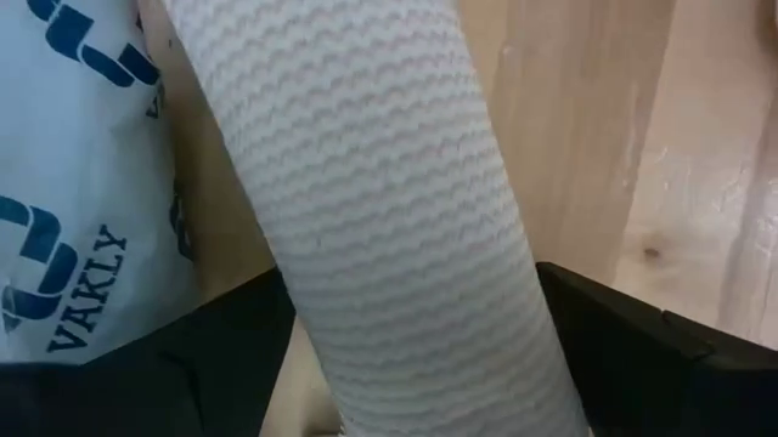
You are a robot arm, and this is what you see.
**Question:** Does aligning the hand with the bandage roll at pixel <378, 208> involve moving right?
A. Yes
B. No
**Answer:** B

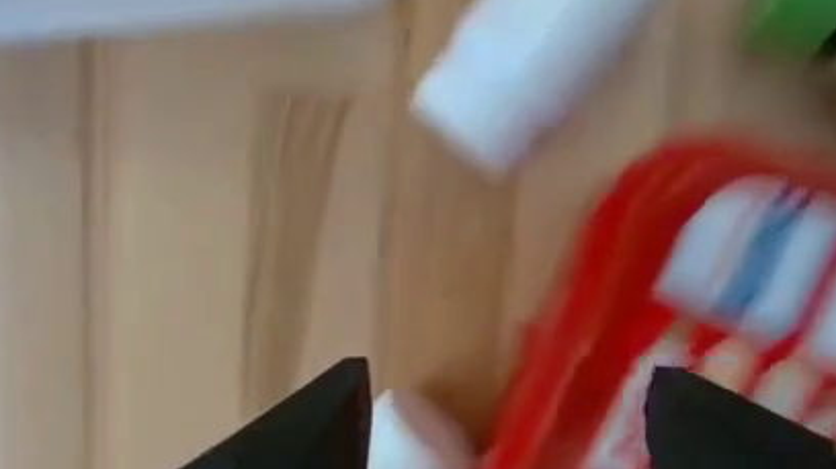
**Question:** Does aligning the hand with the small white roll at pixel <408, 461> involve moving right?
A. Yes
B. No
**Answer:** B

